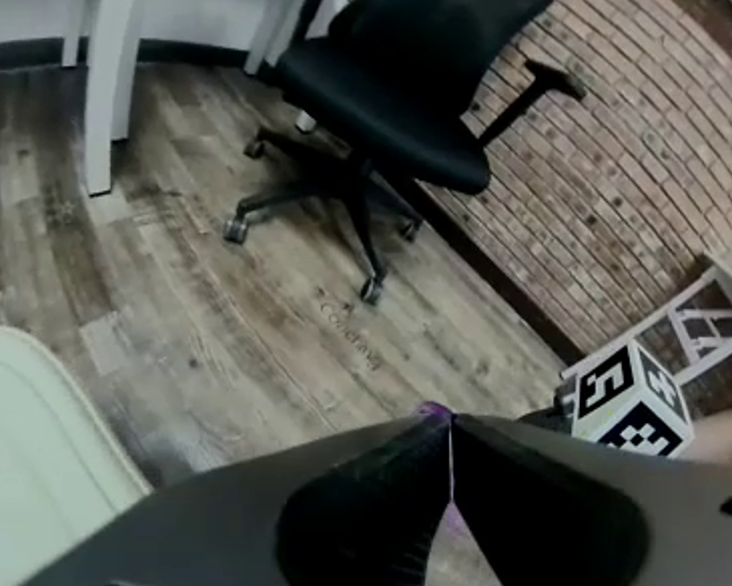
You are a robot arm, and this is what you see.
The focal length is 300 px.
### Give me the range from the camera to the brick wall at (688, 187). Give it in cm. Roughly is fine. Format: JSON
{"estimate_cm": 61}

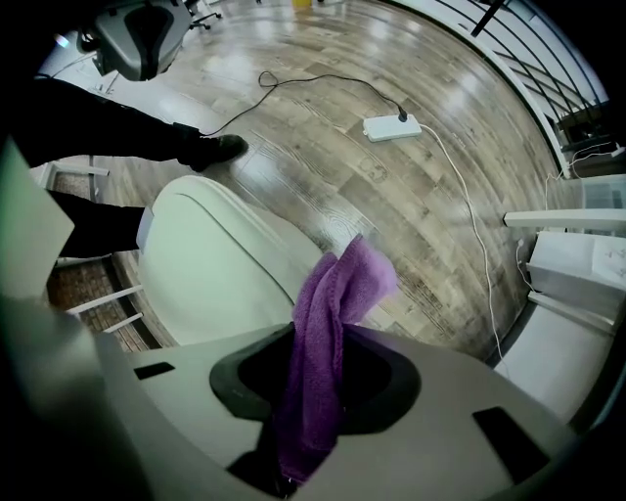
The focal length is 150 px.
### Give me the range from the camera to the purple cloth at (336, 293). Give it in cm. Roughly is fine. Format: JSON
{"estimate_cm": 10}

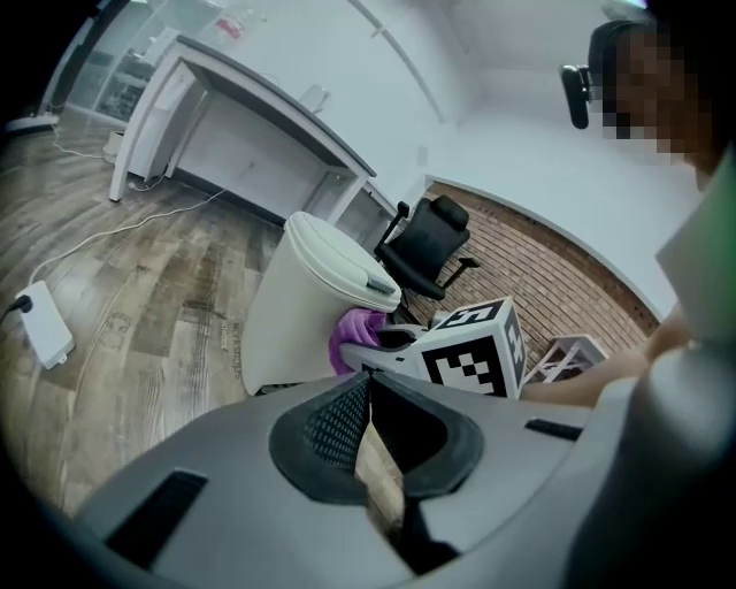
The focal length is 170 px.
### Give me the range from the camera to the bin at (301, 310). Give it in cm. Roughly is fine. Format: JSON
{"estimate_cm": 25}

